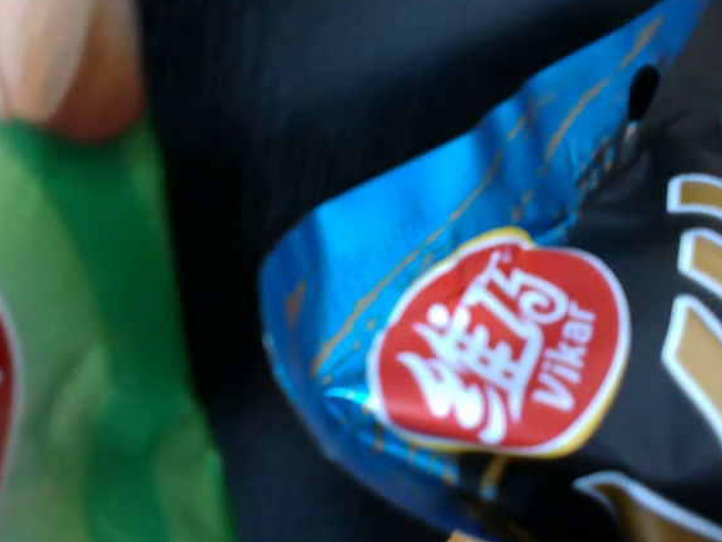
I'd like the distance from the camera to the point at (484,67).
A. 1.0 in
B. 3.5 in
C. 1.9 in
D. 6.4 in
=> D
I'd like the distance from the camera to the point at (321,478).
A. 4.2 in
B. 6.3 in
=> B
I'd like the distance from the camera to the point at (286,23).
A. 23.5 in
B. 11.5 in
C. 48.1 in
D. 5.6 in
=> D
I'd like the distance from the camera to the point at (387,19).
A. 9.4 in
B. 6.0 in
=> B
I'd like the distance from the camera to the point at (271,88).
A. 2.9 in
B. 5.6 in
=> B
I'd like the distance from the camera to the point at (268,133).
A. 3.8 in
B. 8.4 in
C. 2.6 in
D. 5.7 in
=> D
